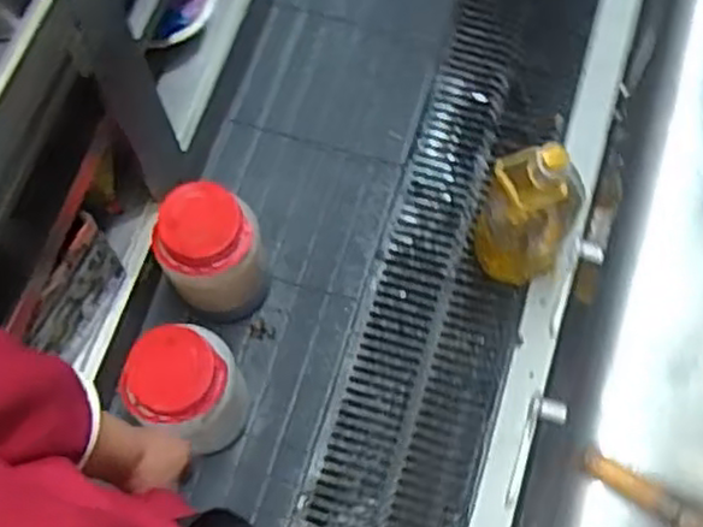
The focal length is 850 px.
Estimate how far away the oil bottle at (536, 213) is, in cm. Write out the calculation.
Edge pixels: (553, 141), (504, 284)
Actual size ≈ 25.8 cm
Size in pixels = √((553 - 504)² + (284 - 141)²) = 151 px
Distance from the camera = focal length · actual size / size in pixels = 850 · 25.8 / 151 = 145.2 cm
